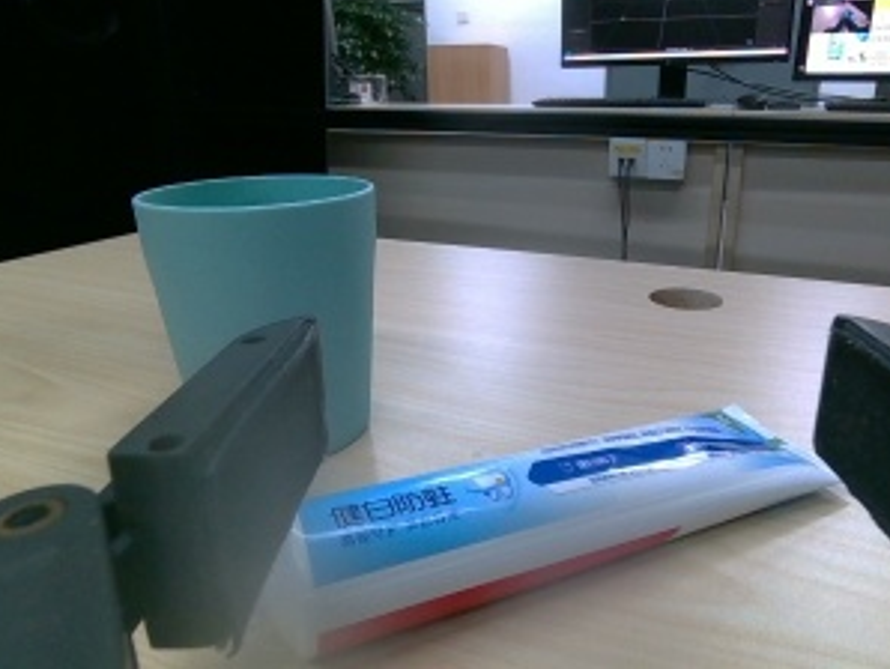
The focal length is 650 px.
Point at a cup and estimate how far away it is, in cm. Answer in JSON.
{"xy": [258, 243], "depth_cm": 21.0}
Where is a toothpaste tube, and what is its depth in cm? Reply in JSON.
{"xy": [413, 548], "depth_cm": 16.1}
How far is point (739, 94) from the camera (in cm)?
175.2
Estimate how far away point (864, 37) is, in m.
1.498
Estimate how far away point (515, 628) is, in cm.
17.2
